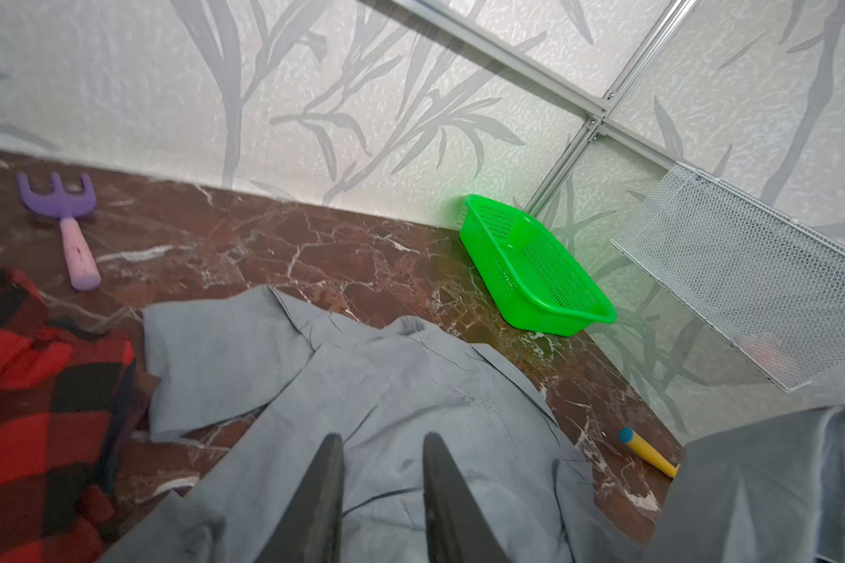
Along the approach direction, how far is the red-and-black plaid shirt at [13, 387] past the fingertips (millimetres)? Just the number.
119
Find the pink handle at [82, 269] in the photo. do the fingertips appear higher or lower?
lower
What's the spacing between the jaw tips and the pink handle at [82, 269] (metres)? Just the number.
0.44
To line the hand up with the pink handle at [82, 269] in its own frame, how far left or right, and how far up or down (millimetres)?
left by 335 and down by 87
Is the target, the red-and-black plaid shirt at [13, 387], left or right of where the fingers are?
left
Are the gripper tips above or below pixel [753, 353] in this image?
below
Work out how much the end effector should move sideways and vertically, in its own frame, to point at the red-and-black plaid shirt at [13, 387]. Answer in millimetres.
left by 264 and down by 94
